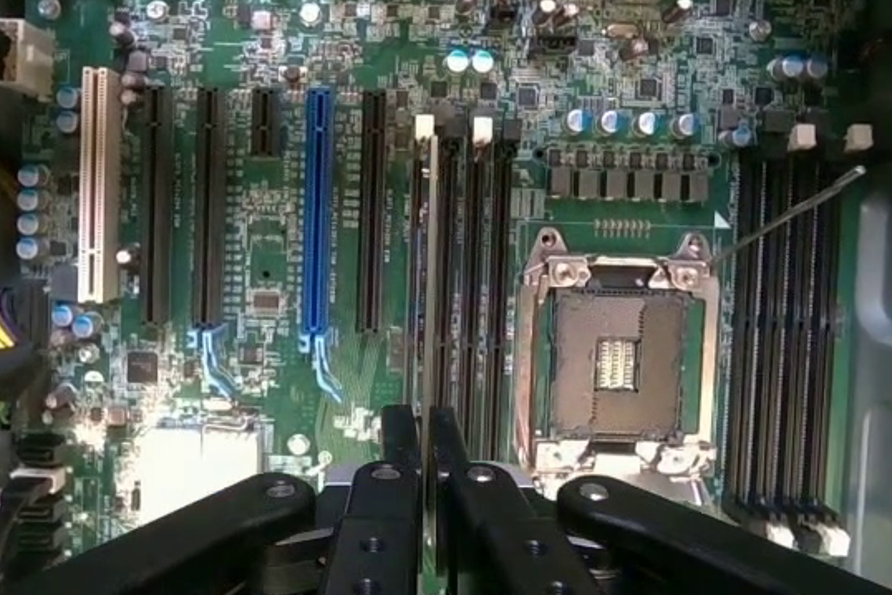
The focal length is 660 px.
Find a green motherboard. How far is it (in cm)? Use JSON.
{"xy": [206, 386], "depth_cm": 25.2}
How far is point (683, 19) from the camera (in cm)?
24.5
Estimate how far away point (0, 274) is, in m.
0.247
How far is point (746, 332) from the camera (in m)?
0.245
